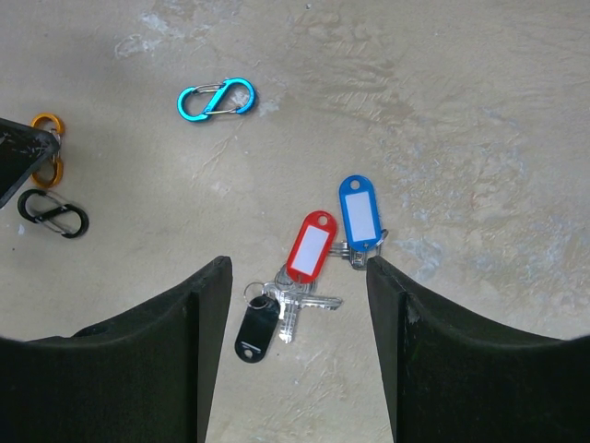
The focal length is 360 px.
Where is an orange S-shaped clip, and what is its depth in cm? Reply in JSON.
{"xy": [56, 161], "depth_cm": 25.0}
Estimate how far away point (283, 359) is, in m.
0.244
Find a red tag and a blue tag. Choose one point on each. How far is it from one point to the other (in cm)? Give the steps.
Red tag: pixel (318, 230), depth ~ 23.3 cm
Blue tag: pixel (357, 191), depth ~ 23.0 cm
Difference in the image plane ~ 3.5 cm
Depth difference = 23.3 - 23.0 = 0.3 cm
Total distance = sqrt(difference in the image plane**2 + depth difference**2) = sqrt(3.5**2 + 0.3**2) = 3.5 cm
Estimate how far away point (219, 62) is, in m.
0.236
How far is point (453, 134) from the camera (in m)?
0.224
